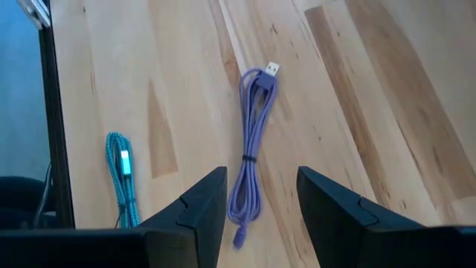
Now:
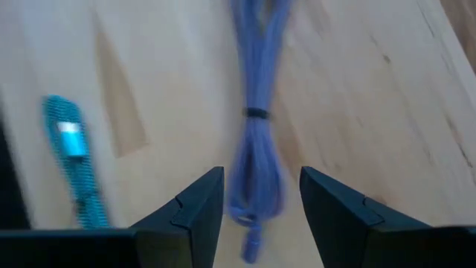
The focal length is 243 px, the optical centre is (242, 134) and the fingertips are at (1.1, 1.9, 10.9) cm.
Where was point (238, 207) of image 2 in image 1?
[233, 212]
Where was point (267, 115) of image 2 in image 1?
[255, 160]
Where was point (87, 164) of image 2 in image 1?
[131, 181]
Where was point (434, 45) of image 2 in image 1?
[341, 134]
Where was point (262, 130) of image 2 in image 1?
[252, 168]
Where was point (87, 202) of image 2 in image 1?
[127, 207]
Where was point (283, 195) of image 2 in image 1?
[261, 208]
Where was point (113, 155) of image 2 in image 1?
[151, 176]
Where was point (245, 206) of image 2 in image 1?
[238, 212]
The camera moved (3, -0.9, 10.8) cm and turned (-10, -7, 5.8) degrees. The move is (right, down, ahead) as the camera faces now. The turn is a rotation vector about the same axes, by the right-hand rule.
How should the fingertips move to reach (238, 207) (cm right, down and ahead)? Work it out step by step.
In image 1: (233, 212)
Lens distortion: small
With the camera's turn undone = (233, 212) rotated by (10, 7, -5.8) degrees = (268, 167)
Parallax in y = 167 − 207 = -40 px
Pixels from centre = 167 − 134 = 33 px
Depth = (focal length × move down − pixels from centre × move ahead) ÷ parallax = (243 × (-0.9) − 33 × 10.8) ÷ (-40) = (-218.7 − 356.4) ÷ (-40) = -575.1 ÷ (-40) = 14.4 cm
Right of the camera = (x − centre x) × depth ÷ focal length = (238 − 242) × 14.4 ÷ 243 = -0.2 cm
Down from the camera = (y − centre y) × depth ÷ focal length = (207 − 134) × 14.4 ÷ 243 = 4.3 cm
From the fingertips = (right, down, depth) − fingertips = (-0.2, 4.3, 14.4) − (1.1, 1.9, 10.9) = (-1.3, 2.4, 3.5) cm
Would closing now pinch that exact spot? no
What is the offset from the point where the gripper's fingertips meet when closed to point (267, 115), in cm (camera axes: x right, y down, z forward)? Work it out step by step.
In image 1: (255, 160)
Lens distortion: small
With the camera's turn undone = (255, 160) rotated by (10, 7, -5.8) degrees = (286, 115)
Parallax in x = 286 − 267 = 19 px
Pixels from centre = 286 − 242 = 44 px
Depth = (focal length × move right − pixels from centre × move ahead) ÷ parallax = (243 × 3 − 44 × 10.8) ÷ 19 = (729 − 475.2) ÷ 19 = 253.8 ÷ 19 = 13.4 cm
Right of the camera = (x − centre x) × depth ÷ focal length = (267 − 242) × 13.4 ÷ 243 = 1.4 cm
Down from the camera = (y − centre y) × depth ÷ focal length = (115 − 134) × 13.4 ÷ 243 = -1.0 cm
From the fingertips = (right, down, depth) − fingertips = (1.4, -1.0, 13.4) − (1.1, 1.9, 10.9) = (0.3, -2.9, 2.5) cm
Would closing now pinch that exact spot? no
